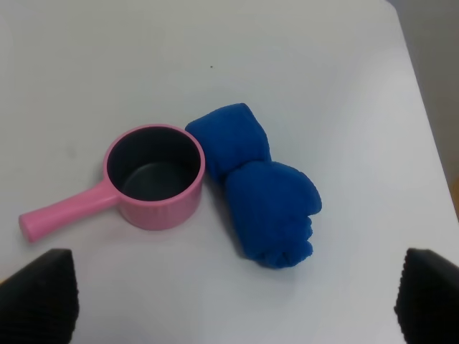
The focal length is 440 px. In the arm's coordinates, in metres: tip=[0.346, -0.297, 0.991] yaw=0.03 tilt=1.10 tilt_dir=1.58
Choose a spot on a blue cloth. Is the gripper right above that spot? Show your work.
Blue cloth: pixel (261, 186)
Where the gripper would land: below the picture
Offset right in the picture ≈ 0.037 m
Offset up in the picture ≈ 0.168 m
Picture right, in the arm's axes = (cos(yaw), sin(yaw)) = (cos(0.03), sin(0.03)) = (1.000, 0.030)
Picture up, in the arm's axes = (-sin(yaw), cos(yaw)) = (-0.030, 1.000)
Move = offset right × picture right + offset up × picture up = 0.037 × (1.000, 0.030) + 0.168 × (-0.030, 1.000) = (0.032, 0.169) m
Target = tip + move = (0.346, -0.297) + (0.032, 0.169) = (0.378, -0.128) m
Length of the move = √(0.032² + 0.169²) = 0.172 m
Lined up (within 0.02 m)? 0.172 ≥ 0.02, so no
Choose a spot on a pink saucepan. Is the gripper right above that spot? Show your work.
Pink saucepan: pixel (151, 176)
Where the gripper would land: below the picture
Offset right in the picture ≈ -0.061 m
Offset up in the picture ≈ 0.216 m
Picture right, in the arm's axes = (cos(yaw), sin(yaw)) = (cos(0.03), sin(0.03)) = (1.000, 0.030)
Picture up, in the arm's axes = (-sin(yaw), cos(yaw)) = (-0.030, 1.000)
Move = offset right × picture right + offset up × picture up = -0.061 × (1.000, 0.030) + 0.216 × (-0.030, 1.000) = (-0.067, 0.214) m
Target = tip + move = (0.346, -0.297) + (-0.067, 0.214) = (0.279, -0.083) m
Length of the move = √((-0.067)² + 0.214²) = 0.224 m
Lined up (within 0.02 m)? 0.224 ≥ 0.02, so no
